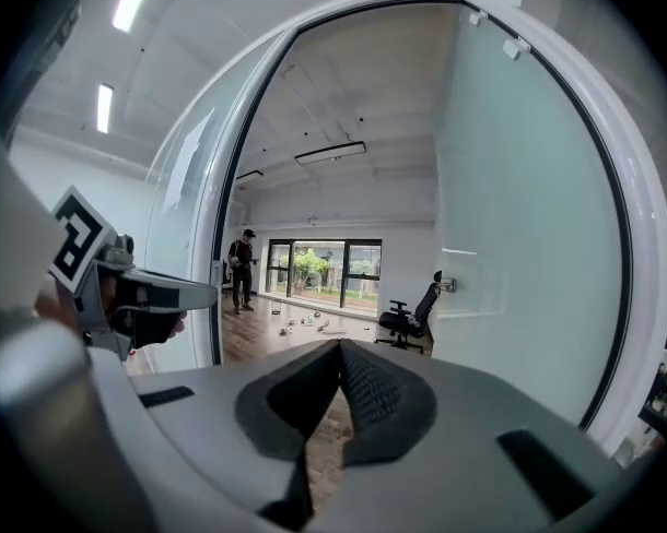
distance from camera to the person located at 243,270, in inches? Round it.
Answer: 139 in
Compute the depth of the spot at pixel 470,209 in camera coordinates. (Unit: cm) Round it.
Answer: 63 cm
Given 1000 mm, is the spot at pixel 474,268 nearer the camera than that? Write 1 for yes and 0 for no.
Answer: 1
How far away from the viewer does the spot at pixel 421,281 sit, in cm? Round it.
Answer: 306 cm
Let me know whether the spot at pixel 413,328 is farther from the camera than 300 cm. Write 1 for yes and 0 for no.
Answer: 0
